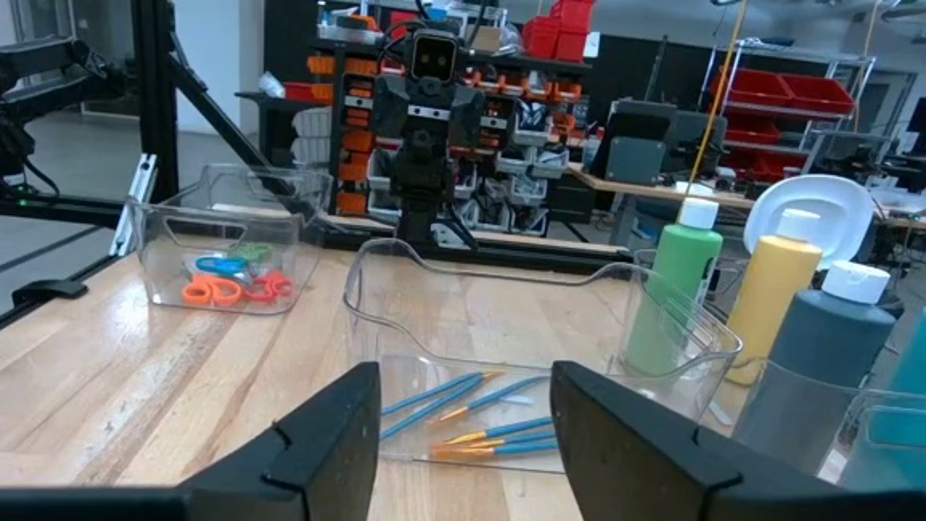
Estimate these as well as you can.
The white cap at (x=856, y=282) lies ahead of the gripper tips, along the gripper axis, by 18.5cm.
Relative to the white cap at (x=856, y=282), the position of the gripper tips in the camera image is lower.
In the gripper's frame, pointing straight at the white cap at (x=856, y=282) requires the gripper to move down.
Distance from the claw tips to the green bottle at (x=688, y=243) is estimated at 40.7cm.
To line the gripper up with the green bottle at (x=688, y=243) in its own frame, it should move 22.5cm right and 6.1cm down.
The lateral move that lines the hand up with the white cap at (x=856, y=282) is 24.5cm right.
